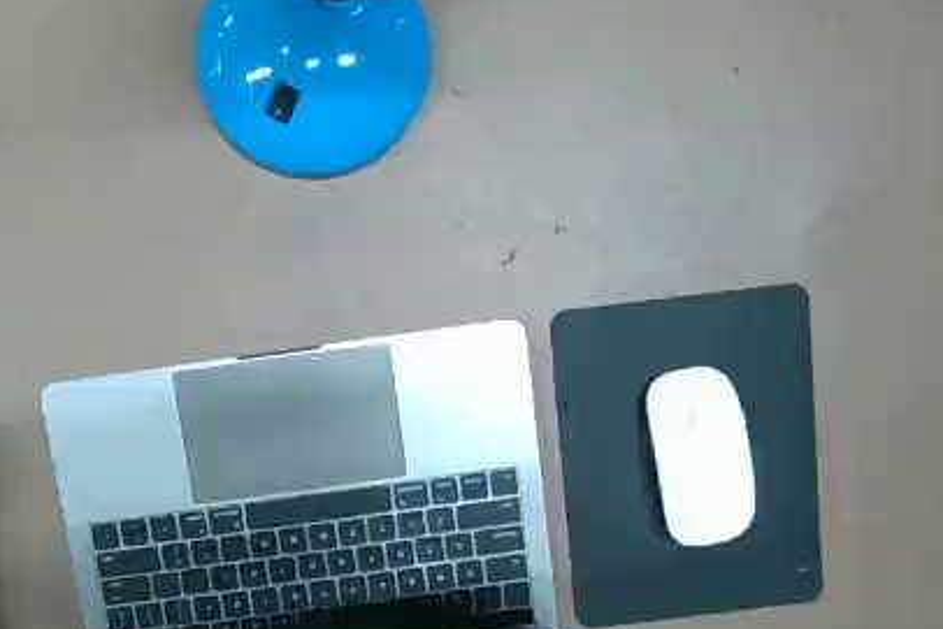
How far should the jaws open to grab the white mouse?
The width across the white mouse works out to 2.3 inches.
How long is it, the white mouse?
From one end to the other, the white mouse is roughly 4.4 inches.
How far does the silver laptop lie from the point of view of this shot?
The depth of the silver laptop is 22.6 inches.
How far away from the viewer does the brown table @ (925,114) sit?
The brown table has a depth from the camera of 21.4 inches.
